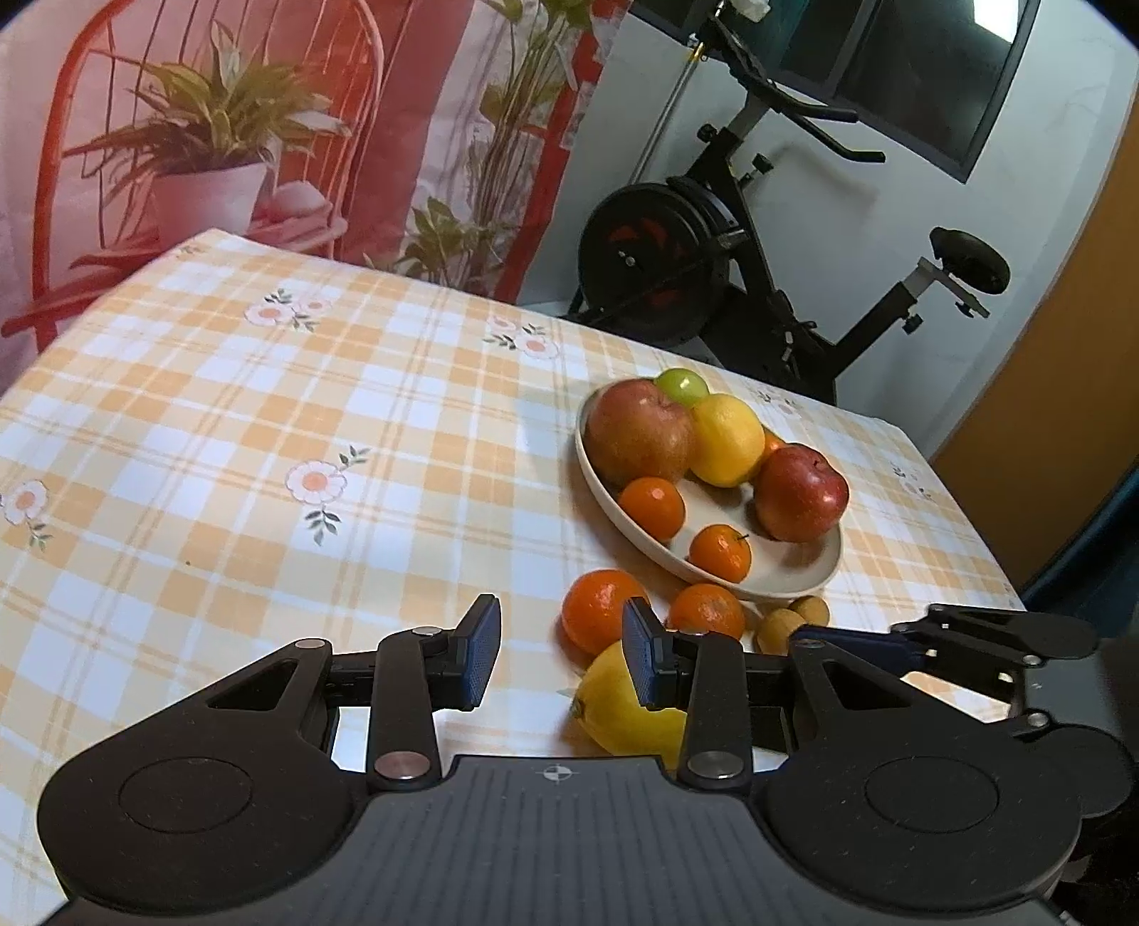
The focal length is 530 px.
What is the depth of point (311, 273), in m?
0.40
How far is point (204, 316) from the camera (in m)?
0.31
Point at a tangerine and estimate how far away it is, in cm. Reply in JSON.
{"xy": [650, 499], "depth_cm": 26.7}
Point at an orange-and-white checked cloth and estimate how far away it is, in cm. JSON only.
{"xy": [263, 448], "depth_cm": 25.1}
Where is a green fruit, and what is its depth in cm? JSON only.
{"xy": [685, 387], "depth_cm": 35.5}
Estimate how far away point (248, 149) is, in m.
0.41
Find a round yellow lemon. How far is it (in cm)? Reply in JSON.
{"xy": [730, 432], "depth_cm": 31.5}
